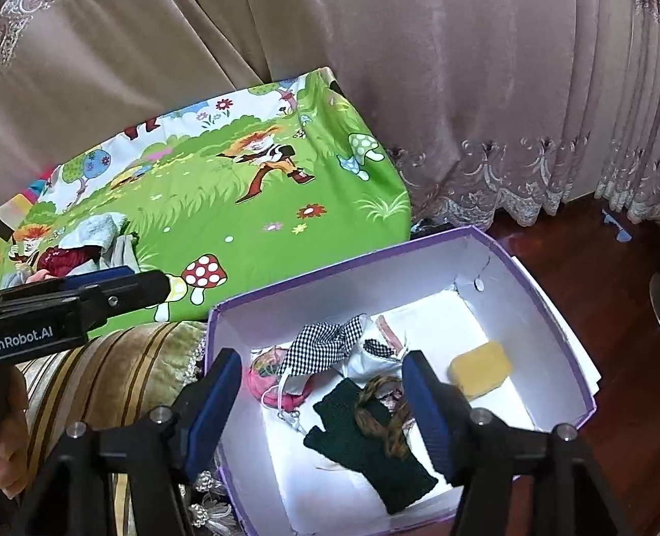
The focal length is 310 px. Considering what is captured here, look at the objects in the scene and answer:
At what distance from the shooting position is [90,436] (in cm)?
5.9

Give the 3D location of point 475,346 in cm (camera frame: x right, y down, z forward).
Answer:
(17.8, 9.5, 34.6)

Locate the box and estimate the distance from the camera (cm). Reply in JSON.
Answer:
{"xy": [369, 260], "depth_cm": 31.8}

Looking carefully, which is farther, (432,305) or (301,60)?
(301,60)

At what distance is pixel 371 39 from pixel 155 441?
74.5 centimetres

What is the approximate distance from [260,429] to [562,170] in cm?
118.4

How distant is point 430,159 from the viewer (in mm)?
819

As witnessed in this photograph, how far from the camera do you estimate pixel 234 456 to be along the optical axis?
0.216 m

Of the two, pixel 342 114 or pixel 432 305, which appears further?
pixel 342 114

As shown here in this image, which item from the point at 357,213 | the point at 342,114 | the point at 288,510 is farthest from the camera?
the point at 342,114

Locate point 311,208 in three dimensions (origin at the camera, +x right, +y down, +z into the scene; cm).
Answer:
(-2.4, -7.5, 39.0)

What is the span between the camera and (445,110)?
28.03 inches

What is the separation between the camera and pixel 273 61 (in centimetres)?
63.3

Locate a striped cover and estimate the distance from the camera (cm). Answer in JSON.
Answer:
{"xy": [114, 372], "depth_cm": 19.5}

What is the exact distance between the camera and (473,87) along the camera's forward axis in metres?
0.639

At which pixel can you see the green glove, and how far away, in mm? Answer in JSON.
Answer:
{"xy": [369, 458], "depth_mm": 271}

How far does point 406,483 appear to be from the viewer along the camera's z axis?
246mm

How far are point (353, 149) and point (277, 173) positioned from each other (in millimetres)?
123

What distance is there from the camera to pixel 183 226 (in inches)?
16.01

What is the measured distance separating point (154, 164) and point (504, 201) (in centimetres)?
108.2
